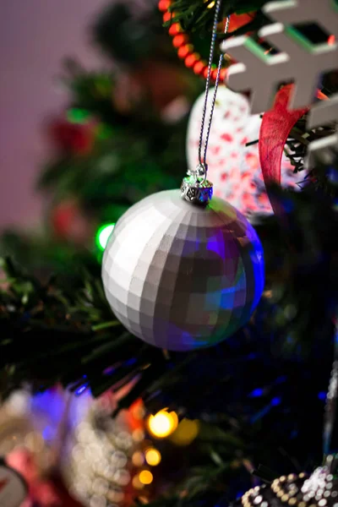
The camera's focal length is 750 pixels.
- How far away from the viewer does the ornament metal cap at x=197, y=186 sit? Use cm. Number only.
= 28
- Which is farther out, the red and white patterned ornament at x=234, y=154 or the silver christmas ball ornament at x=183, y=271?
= red and white patterned ornament
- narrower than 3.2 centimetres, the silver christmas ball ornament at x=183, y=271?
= No
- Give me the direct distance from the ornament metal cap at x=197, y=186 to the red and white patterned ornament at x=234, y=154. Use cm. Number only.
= 6
